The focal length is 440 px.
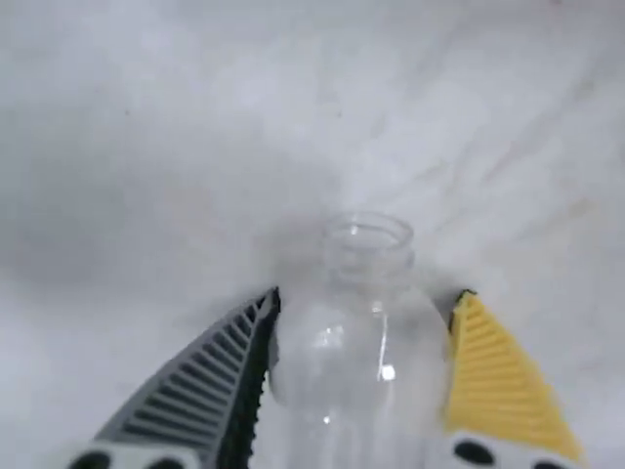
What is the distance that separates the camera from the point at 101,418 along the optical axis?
5.58 inches

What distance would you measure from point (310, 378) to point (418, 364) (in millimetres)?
25

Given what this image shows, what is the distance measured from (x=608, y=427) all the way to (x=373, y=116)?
133 millimetres

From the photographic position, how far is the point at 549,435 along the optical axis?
8.0cm

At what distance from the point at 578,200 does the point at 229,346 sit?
0.09 metres

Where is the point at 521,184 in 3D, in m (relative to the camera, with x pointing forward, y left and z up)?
(0.110, -0.052, 0.012)

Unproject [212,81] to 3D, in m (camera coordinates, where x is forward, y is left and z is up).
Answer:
(0.099, 0.023, 0.034)

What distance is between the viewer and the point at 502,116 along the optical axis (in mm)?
103

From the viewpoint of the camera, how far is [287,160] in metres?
0.11

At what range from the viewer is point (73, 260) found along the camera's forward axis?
0.12 metres

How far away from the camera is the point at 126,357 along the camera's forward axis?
0.13 metres

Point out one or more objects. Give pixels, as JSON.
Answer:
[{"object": "clear bottle", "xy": [352, 341]}]

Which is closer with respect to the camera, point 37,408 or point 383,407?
point 383,407

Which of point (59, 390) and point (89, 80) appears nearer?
point (89, 80)

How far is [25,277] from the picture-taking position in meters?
0.12

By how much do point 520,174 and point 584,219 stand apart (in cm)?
2.2

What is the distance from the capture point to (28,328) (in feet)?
0.41
